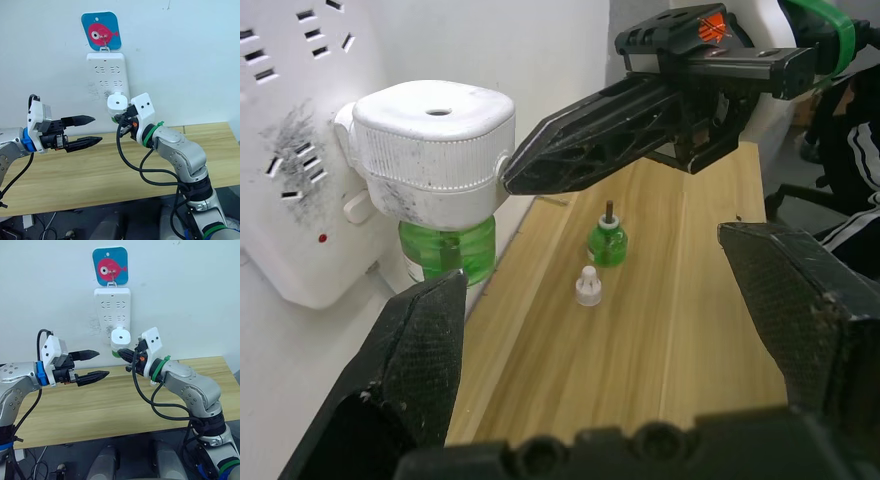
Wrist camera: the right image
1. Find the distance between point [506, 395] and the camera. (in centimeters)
32.1 cm
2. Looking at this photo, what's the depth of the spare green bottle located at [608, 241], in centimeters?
41.3 cm
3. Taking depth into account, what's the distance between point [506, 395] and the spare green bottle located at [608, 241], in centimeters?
18.1 cm
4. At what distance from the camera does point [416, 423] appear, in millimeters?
68 mm
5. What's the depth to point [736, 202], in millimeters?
526 mm
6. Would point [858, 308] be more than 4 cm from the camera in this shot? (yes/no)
Yes
